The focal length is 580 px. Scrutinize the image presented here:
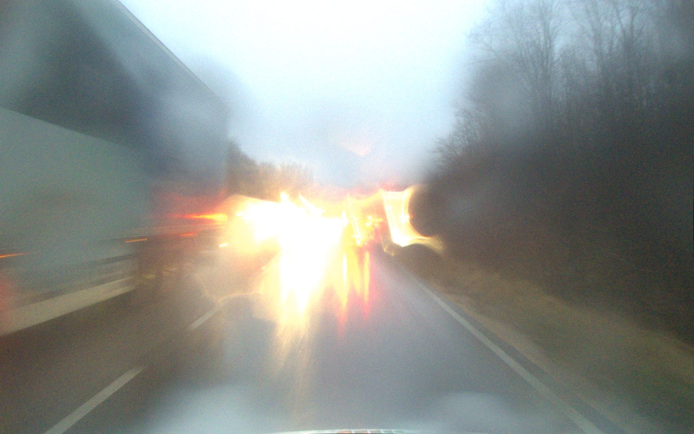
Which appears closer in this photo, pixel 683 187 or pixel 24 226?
pixel 24 226

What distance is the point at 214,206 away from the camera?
1300cm

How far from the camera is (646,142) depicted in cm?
1297

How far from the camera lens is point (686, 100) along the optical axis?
39.3 feet

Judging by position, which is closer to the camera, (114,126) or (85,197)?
(85,197)

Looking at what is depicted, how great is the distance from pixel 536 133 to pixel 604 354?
73.8ft

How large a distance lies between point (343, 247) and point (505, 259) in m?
8.21

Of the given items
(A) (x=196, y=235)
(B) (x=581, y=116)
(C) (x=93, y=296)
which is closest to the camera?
(C) (x=93, y=296)

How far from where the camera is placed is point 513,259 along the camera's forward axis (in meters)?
24.1

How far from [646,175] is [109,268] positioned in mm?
11377

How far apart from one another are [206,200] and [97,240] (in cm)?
516

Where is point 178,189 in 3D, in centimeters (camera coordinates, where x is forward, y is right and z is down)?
(997, -297, -39)

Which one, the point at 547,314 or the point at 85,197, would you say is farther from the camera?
the point at 547,314

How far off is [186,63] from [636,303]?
11606mm

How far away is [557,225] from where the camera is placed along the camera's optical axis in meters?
20.8

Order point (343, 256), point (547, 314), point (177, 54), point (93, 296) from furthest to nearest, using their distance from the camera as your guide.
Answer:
1. point (343, 256)
2. point (177, 54)
3. point (547, 314)
4. point (93, 296)

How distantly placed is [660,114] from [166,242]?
35.4 ft

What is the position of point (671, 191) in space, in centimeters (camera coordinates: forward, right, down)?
(1286, 702, -47)

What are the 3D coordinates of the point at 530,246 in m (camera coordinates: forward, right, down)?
(19.47, 5.94, 1.03)

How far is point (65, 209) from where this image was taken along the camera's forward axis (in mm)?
5865

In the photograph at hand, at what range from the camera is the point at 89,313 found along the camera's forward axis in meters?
6.46

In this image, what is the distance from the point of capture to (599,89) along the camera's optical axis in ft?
70.9

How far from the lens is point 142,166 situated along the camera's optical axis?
26.9ft
